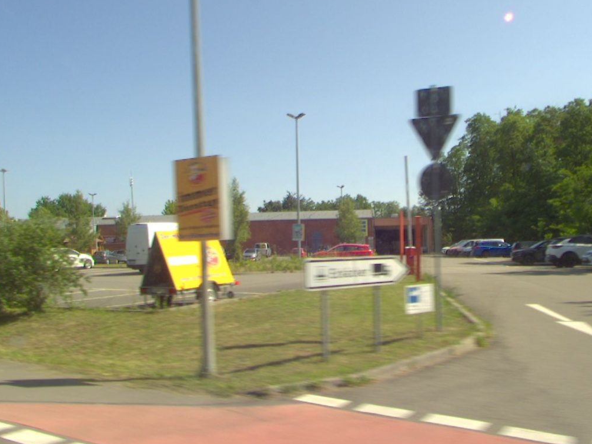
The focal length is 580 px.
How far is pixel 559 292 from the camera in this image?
15446mm

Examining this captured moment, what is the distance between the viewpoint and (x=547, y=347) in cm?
838

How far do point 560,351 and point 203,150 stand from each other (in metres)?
5.63

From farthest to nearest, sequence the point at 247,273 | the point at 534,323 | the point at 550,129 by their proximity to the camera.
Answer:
the point at 550,129 > the point at 247,273 > the point at 534,323

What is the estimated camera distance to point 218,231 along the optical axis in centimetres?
712

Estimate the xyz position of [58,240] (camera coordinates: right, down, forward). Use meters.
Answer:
(-5.76, 0.43, 14.13)

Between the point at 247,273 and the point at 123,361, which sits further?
the point at 247,273

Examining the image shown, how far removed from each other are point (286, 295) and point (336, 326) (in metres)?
5.15

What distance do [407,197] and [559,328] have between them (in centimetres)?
1305

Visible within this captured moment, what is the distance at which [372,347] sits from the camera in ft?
27.9

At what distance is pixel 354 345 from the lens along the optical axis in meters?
8.74

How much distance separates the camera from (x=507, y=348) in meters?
8.34

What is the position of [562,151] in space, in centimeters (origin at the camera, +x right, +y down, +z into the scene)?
(3492, -886, 7534)

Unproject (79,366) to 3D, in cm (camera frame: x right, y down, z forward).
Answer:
(-302, 194, 803)

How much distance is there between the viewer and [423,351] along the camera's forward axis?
7.98m

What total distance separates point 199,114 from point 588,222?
2022 inches

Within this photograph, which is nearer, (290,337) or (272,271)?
(290,337)

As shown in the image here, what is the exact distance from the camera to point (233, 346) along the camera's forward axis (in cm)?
912

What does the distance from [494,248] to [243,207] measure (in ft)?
80.4

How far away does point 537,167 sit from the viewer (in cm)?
6969

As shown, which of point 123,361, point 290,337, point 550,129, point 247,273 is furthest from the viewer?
point 550,129

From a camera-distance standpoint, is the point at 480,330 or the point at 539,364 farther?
the point at 480,330

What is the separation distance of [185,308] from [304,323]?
3351mm
